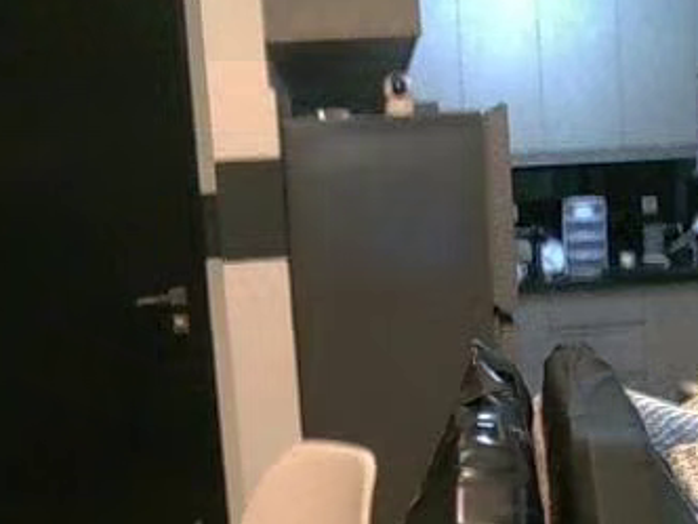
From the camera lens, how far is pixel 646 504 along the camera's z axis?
6.8 cm

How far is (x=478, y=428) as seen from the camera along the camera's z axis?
0.263 ft

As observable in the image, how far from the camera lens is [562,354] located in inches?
3.65

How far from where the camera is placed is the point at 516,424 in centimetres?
8.0

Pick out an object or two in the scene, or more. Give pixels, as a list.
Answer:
- lever handle (175, 299)
- cluttered counter (633, 278)
